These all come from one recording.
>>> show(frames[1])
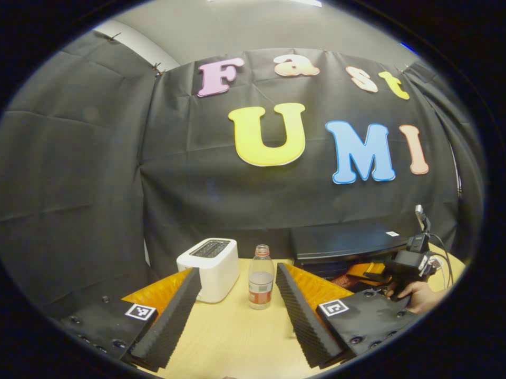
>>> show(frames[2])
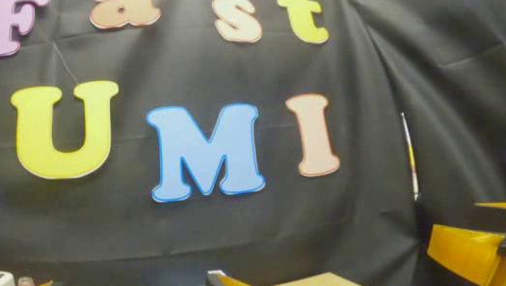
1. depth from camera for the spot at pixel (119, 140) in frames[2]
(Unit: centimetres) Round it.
The camera is 85 cm from the spot at pixel (119, 140) in frames[2].
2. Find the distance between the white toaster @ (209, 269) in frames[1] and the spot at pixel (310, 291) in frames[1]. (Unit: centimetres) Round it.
My estimate is 34 cm.
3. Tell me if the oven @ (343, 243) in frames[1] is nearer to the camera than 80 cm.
yes
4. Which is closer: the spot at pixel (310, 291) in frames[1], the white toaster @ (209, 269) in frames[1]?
The spot at pixel (310, 291) in frames[1] is closer to the camera.
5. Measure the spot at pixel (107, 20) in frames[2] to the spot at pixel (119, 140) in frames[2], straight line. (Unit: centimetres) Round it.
Looks like 50 cm.
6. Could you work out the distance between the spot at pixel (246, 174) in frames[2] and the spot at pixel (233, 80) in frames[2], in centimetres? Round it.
About 36 cm, straight-line.
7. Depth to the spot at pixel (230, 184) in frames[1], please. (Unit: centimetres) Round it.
Close to 71 cm.
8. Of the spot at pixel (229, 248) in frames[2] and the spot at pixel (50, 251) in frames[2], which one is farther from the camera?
The spot at pixel (229, 248) in frames[2], by depth.
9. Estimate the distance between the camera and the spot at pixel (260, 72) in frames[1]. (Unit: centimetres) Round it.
Somewhere near 70 cm.
